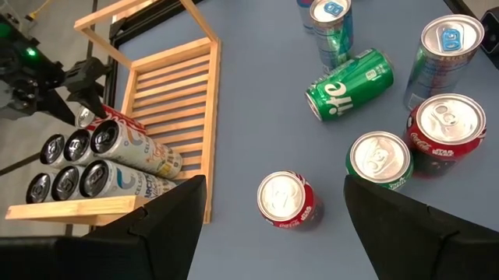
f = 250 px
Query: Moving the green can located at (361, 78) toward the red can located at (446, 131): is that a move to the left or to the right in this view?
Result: right
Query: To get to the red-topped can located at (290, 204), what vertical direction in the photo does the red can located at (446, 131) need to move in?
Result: down
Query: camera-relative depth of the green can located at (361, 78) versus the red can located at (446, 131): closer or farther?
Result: farther
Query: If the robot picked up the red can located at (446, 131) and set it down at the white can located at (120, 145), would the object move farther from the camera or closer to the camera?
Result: farther
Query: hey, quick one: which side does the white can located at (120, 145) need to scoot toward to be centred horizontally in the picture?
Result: right
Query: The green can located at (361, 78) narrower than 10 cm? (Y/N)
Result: Y
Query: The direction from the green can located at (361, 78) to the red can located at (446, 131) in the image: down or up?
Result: down
